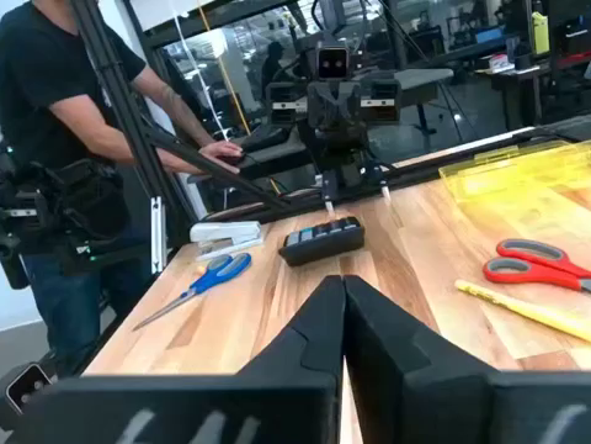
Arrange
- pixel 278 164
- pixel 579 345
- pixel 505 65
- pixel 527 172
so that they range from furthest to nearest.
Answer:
pixel 505 65 → pixel 278 164 → pixel 527 172 → pixel 579 345

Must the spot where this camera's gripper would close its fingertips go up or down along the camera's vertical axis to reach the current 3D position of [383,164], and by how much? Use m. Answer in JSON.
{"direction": "up", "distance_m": 0.130}

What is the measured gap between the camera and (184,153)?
735 mm

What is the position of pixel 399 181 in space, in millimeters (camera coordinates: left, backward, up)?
(-194, -738, 74)

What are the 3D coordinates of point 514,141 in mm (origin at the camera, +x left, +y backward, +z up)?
(-416, -742, 153)

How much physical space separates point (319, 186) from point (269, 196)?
118 millimetres

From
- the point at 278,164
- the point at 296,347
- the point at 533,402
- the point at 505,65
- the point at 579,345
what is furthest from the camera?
the point at 505,65

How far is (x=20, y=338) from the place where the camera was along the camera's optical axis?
2615 mm

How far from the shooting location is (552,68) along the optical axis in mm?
2066

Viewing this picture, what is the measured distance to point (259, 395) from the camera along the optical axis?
3.5cm

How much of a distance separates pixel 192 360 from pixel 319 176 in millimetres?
474

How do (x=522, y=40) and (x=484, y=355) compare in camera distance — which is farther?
(x=522, y=40)

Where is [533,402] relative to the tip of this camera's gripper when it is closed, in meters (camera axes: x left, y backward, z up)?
(-0.007, 0.074, 0.002)

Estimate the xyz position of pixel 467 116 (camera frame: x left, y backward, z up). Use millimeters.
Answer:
(-1476, -3372, 904)

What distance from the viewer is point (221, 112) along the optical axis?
12.425ft

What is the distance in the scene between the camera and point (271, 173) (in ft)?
3.67

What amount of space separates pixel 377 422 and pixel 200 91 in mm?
3966

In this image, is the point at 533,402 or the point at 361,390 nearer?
the point at 533,402

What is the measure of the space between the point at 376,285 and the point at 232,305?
0.615ft

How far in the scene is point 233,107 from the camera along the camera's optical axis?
377.2 cm

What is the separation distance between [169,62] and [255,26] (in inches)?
33.35

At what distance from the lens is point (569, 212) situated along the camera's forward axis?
475 mm

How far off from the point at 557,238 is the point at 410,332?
0.45m

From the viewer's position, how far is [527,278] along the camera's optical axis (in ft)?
1.24

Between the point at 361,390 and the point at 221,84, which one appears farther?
the point at 221,84

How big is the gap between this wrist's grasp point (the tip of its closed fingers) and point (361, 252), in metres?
0.44

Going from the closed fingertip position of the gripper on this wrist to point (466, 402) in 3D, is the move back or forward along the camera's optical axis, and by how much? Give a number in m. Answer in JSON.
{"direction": "back", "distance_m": 0.069}
